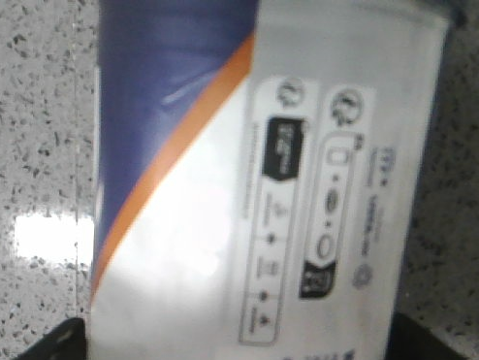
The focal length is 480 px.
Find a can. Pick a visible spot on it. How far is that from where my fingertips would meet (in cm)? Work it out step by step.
Where the fingertips would meet: at (247, 352), depth ≈ 11.7 cm
Can: at (263, 125), depth ≈ 7.5 cm
Ahead = object depth − fingertip depth = 7.5 − 11.7 = -4.2 cm
Right of the fingertips ≈ 0.1 cm
Down from the fingertips ≈ -4.7 cm
Total distance = √(ahead² + right² + down²) = √((-4.2)² + 0.1² + (-4.7)²) = 6.3 cm
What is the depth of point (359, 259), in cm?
8.6
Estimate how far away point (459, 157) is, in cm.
14.6
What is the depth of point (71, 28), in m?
0.146
